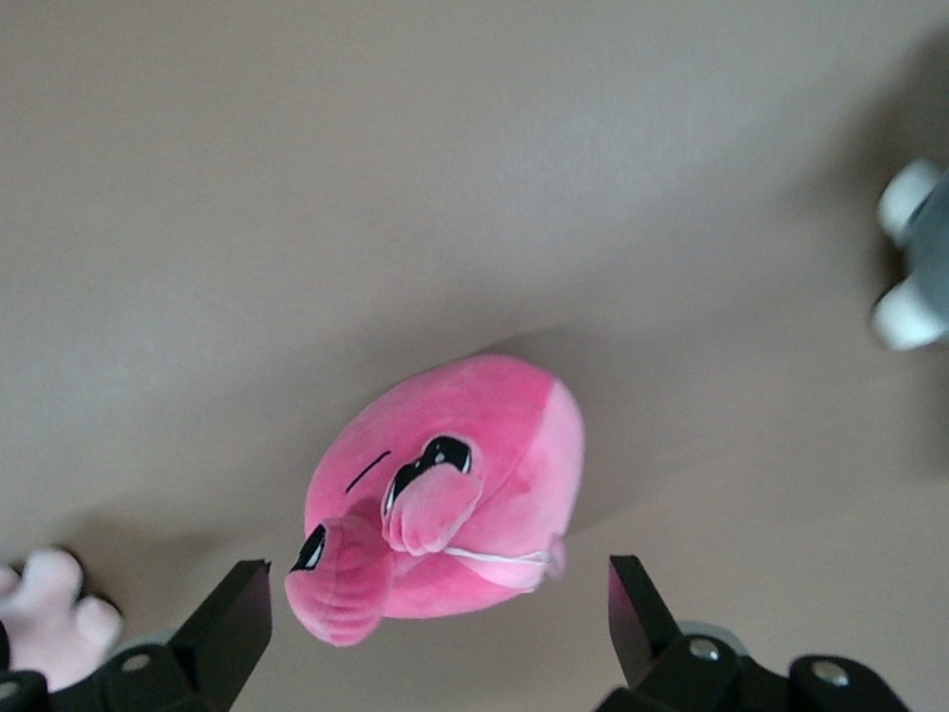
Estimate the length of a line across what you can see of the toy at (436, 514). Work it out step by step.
Physical size: about 13.7 cm
Endpoints: (400, 384), (463, 612)
Size in the image = sqrt((463 - 400)^2 + (612 - 384)^2) = 237 px
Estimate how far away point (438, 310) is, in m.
0.409
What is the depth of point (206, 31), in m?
0.383
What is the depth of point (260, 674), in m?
0.487
